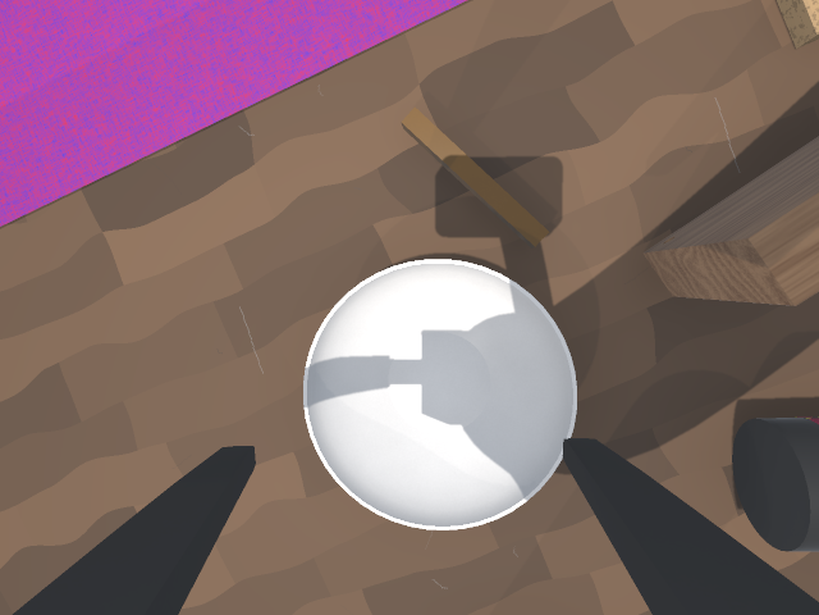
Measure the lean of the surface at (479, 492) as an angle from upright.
45 deg
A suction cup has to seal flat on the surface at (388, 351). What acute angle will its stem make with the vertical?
28 deg
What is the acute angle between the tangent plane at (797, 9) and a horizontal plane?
90 deg
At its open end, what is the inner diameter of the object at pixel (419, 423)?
4 inches
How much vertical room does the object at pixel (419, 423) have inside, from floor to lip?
1 inch
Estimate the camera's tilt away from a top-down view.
6 deg
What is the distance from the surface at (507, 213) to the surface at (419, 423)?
4 inches
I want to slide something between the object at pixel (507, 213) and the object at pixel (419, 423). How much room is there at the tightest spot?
1 inch
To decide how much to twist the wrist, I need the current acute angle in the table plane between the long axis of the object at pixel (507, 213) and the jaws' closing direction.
44 deg
